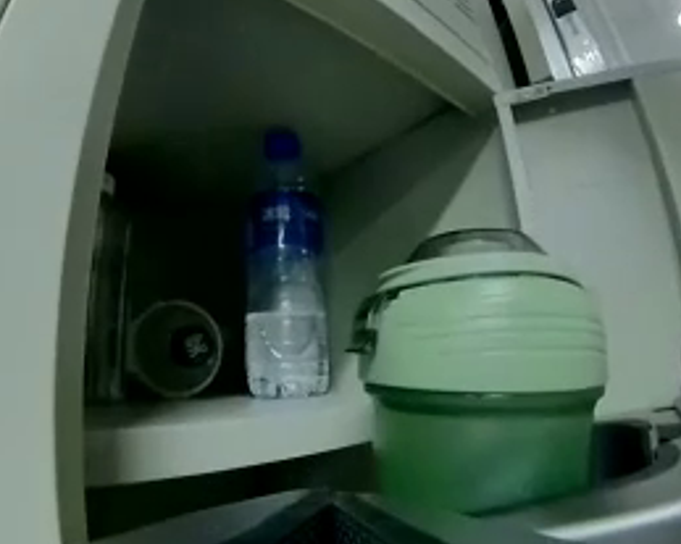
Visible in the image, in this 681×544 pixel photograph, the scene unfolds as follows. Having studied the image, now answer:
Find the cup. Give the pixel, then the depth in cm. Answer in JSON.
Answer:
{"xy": [479, 366], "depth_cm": 9.7}

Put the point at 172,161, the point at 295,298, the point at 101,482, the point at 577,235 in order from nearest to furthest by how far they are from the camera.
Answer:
the point at 101,482, the point at 577,235, the point at 295,298, the point at 172,161

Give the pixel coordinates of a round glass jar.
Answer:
[172,350]

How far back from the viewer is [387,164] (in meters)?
0.373

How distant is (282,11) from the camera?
0.729 feet

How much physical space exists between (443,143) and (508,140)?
0.079 metres

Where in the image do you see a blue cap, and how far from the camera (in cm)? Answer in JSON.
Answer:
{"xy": [282, 145], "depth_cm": 33.5}

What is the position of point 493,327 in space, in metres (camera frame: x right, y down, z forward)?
(0.040, 0.014, 0.099)

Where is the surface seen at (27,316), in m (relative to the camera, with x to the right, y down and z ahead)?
(-0.064, 0.009, 0.069)

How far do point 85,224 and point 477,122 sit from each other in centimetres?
29.4

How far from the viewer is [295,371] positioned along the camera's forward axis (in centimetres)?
28.8

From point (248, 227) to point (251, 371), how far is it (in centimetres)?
11.5

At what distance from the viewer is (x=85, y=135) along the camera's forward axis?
3.38 inches

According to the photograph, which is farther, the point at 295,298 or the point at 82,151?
the point at 295,298

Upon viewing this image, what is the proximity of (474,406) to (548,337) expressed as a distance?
2.7 cm

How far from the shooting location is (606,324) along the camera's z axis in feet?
0.723

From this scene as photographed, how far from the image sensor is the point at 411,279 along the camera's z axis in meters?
0.117

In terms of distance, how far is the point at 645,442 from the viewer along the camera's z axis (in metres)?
0.121

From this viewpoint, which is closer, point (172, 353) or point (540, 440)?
point (540, 440)

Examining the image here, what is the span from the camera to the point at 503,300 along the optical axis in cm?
10.1
